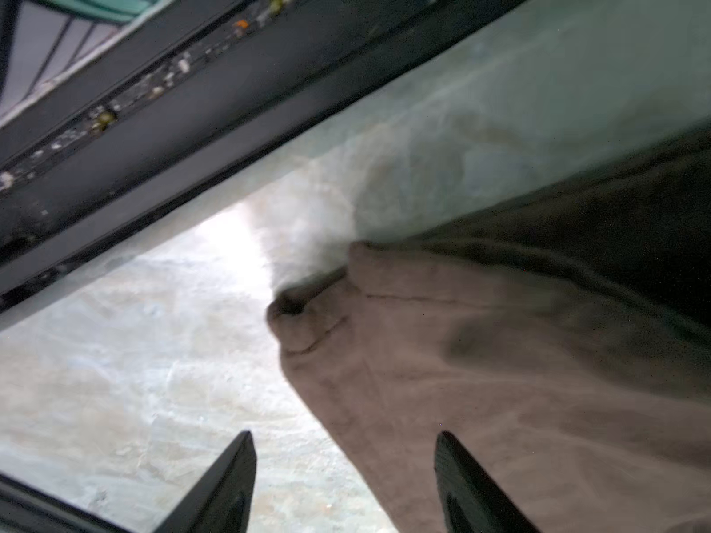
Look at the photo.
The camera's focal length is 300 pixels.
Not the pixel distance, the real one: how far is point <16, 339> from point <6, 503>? 0.151 metres.
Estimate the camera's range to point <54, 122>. 0.123 metres.
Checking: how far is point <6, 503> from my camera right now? 0.175 metres.
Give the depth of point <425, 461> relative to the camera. 0.163 metres.
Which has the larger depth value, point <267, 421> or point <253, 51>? Point <267, 421>.
